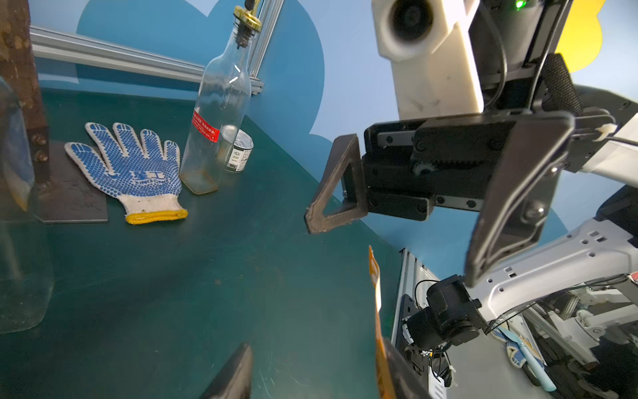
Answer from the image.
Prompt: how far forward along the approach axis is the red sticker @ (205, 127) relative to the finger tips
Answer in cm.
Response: 28.2

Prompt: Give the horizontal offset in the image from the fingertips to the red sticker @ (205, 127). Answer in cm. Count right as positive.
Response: -15.8

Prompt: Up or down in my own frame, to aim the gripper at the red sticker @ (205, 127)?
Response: up

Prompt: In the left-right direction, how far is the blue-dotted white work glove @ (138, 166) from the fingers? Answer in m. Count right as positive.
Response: -0.270

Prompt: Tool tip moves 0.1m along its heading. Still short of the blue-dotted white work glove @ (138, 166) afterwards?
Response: Yes.

